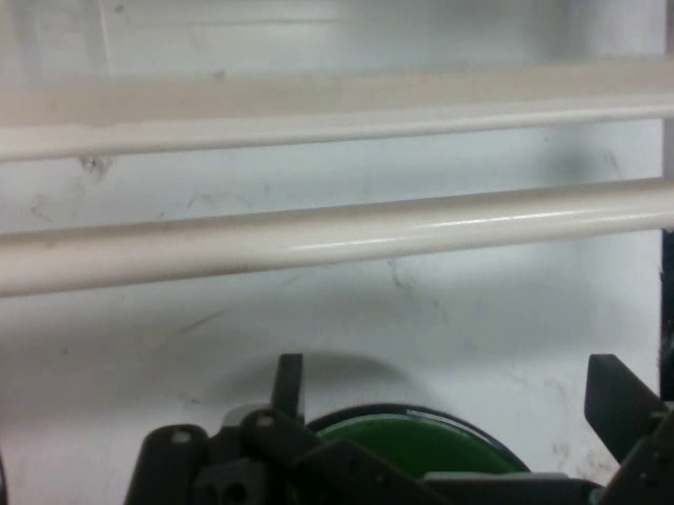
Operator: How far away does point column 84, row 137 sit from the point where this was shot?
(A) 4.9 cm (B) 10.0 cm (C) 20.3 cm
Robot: (C)
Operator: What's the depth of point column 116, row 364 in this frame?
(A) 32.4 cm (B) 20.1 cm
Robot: (A)
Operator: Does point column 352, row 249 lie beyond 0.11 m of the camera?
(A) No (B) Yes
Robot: (B)
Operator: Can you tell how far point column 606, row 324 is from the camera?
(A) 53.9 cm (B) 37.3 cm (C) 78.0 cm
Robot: (B)
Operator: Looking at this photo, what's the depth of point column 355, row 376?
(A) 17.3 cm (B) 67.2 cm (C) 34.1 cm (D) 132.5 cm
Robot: (C)
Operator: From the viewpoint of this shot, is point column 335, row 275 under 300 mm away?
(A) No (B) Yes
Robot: (A)
